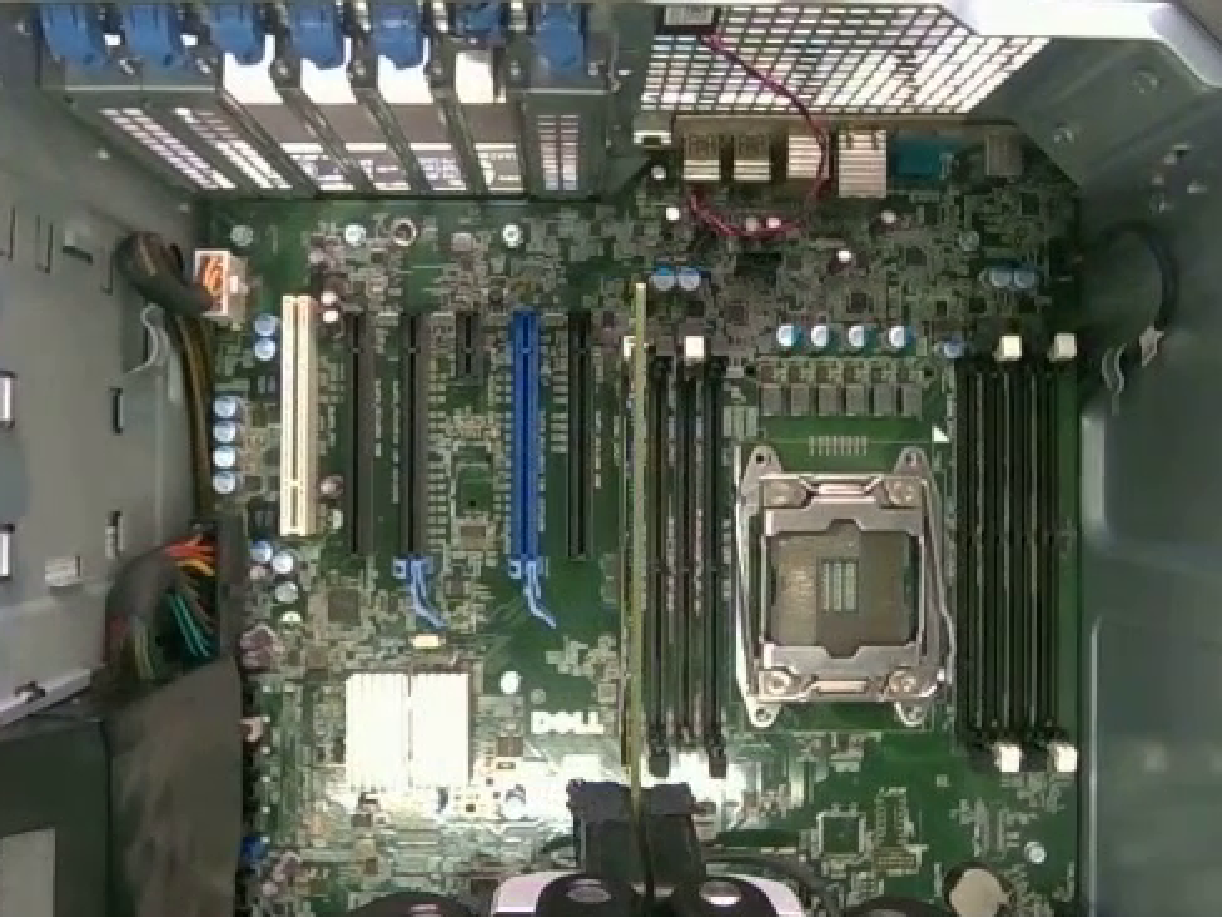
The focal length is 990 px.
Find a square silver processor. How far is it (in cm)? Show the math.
Location: (845, 617)
Endpoints: (838, 474), (845, 700)
Span in the image = √((845 - 838)² + (700 - 474)²) = 226 px
Actual span ≈ 8.2 cm
Distance = focal length × actual span / span in the image = 990 × 8.2 / 226 = 35.9 cm
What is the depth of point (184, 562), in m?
0.322
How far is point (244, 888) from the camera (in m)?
0.353
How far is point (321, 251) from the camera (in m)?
0.364
